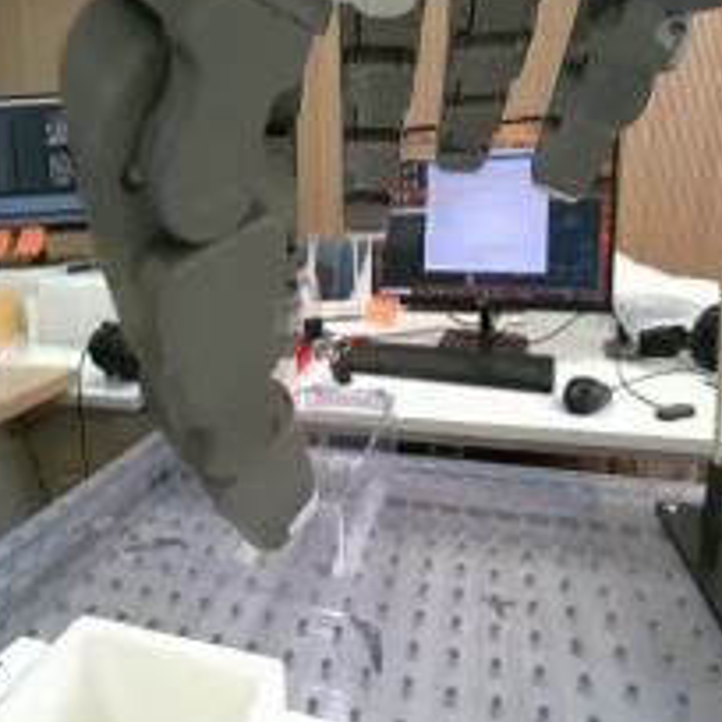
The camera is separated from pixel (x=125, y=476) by 48.9 centimeters.
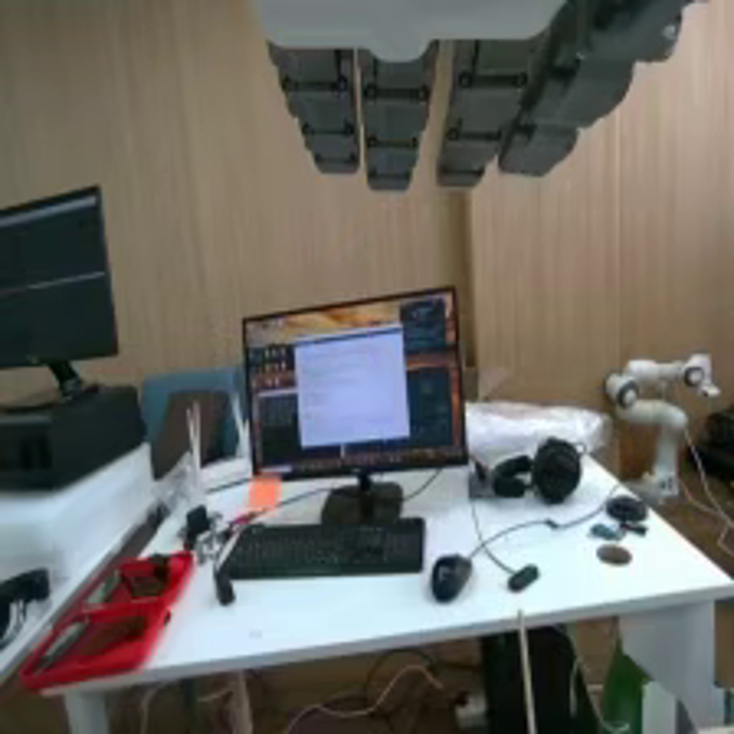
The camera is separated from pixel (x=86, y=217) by 109.1 centimeters.
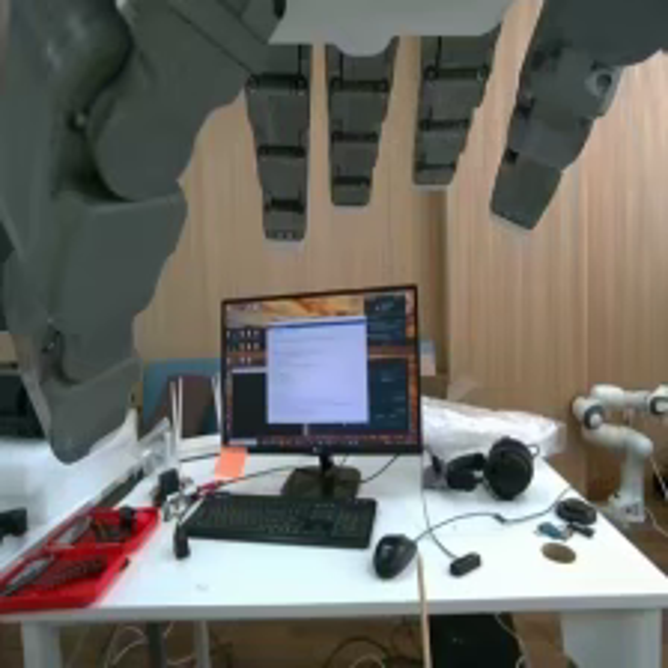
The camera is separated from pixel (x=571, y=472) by 247.5 centimeters.
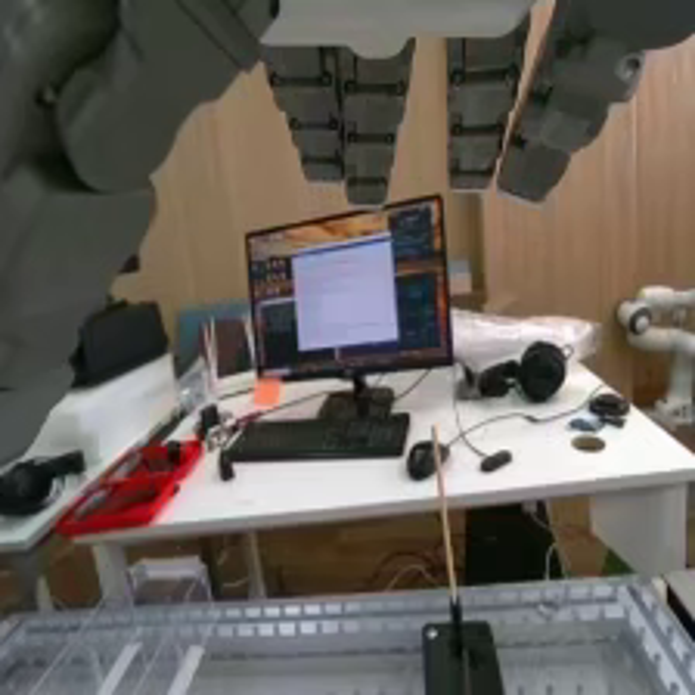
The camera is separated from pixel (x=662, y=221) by 237.1 centimeters.
